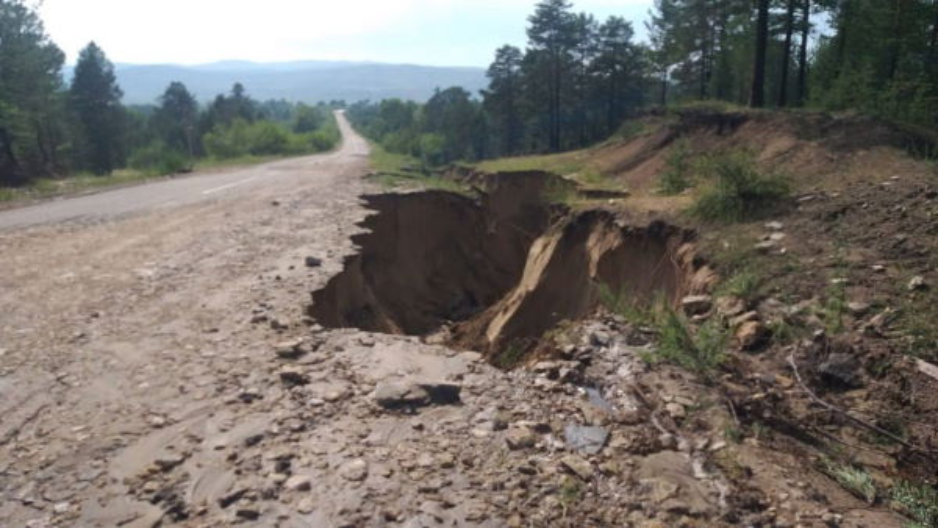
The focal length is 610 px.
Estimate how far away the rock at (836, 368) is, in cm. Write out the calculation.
Endpoints: (817, 370), (860, 370)
Real size ≈ 32.4 cm
Apparent size = 860 - 817 = 43 px
Depth = focal length · real size / apparent size = 610 · 32.4 / 43 = 459.6 cm
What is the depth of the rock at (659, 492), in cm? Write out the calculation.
Endpoints: (642, 487), (678, 487)
Real size ≈ 21.5 cm
Apparent size = 678 - 642 = 36 px
Depth = focal length · real size / apparent size = 610 · 21.5 / 36 = 364.3 cm
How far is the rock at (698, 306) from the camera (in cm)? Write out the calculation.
Endpoints: (681, 306), (711, 301)
Real size ≈ 32.6 cm
Apparent size = √((711 - 681)² + (306 - 301)²) = 30 px
Depth = focal length · real size / apparent size = 610 · 32.6 / 30 = 662.9 cm
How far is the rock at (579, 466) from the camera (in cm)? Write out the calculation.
Endpoints: (563, 457), (593, 475)
Real size ≈ 22.5 cm
Apparent size = √((593 - 563)² + (475 - 457)²) = 35 px
Depth = focal length · real size / apparent size = 610 · 22.5 / 35 = 392.1 cm
